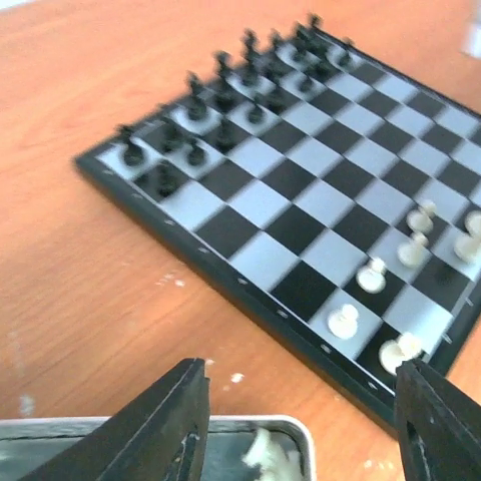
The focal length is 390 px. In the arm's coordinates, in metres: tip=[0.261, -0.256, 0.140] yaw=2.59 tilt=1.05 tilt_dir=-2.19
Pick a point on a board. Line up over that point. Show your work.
Board: pixel (279, 219)
Where the gripper would land: (274, 448)
Offset right in the image ≈ -0.002 m
Offset up in the image ≈ 0.139 m
Image right, in the arm's axes = (cos(yaw), sin(yaw)) = (cos(2.59), sin(2.59)) = (-0.852, 0.524)
Image up, in the arm's axes = (-sin(yaw), cos(yaw)) = (-0.524, -0.852)
Move = offset right · image right + offset up · image up = -0.002 · (-0.852, 0.524) + 0.139 · (-0.524, -0.852) = (-0.071, -0.119) m
New position = tip + move = (0.261, -0.256) + (-0.071, -0.119) = (0.190, -0.375) m
Length of the move = √((-0.071)² + (-0.119)²) = 0.139 m
Lined up to begin with (within 0.02 m)? 0.139 ≥ 0.02, so no
